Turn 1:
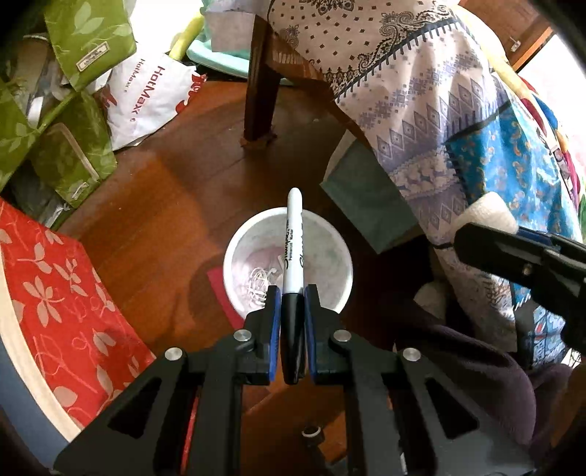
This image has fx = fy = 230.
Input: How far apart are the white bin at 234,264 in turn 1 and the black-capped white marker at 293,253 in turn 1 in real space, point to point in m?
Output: approx. 0.198 meters
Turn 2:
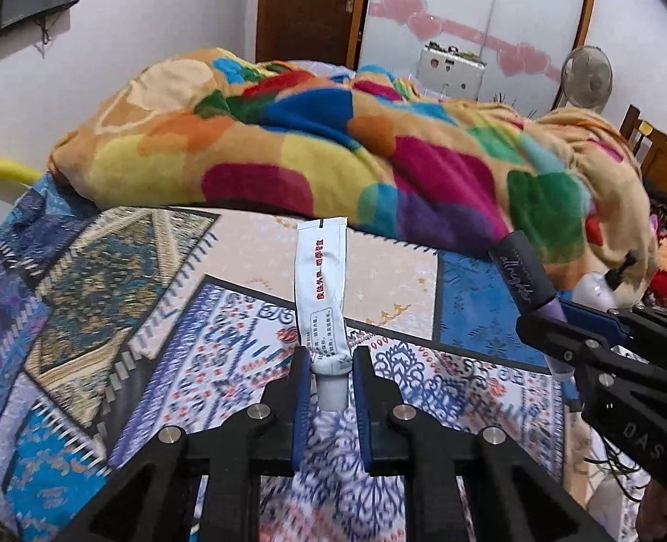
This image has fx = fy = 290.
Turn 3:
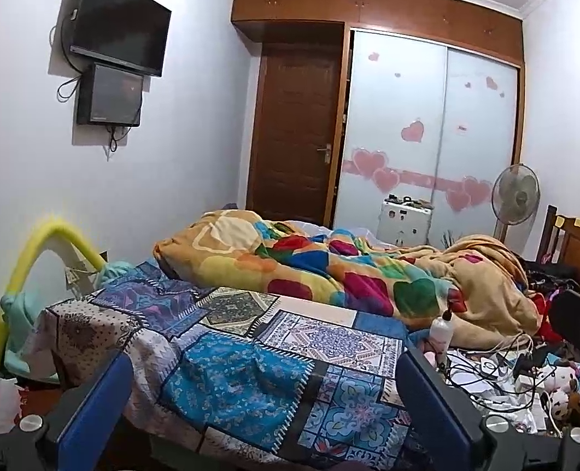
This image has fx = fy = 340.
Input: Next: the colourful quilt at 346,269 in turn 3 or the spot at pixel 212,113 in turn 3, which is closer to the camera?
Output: the colourful quilt at 346,269 in turn 3
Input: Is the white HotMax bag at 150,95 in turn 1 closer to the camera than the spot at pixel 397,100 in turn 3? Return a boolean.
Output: true
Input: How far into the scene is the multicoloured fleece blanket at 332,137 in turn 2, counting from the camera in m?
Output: approx. 0.350 meters
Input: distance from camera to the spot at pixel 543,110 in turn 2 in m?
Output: approx. 1.465 meters
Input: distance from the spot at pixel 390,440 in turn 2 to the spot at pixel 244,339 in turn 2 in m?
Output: approx. 0.154 meters
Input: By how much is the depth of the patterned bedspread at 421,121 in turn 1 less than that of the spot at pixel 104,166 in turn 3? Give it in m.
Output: 1.322 meters
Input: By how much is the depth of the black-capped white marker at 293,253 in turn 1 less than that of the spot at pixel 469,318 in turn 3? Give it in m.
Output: 0.814 meters
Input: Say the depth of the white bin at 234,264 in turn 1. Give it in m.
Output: approx. 0.312 meters
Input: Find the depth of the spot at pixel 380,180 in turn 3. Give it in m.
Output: approx. 2.576 meters
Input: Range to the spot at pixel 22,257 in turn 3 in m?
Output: approx. 1.026 meters
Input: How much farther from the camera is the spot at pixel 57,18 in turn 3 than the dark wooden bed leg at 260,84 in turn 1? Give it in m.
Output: 0.552 meters
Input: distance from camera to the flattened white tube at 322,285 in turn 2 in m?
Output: approx. 0.141 meters
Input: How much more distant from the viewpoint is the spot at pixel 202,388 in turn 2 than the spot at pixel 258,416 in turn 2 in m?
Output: approx. 0.098 meters
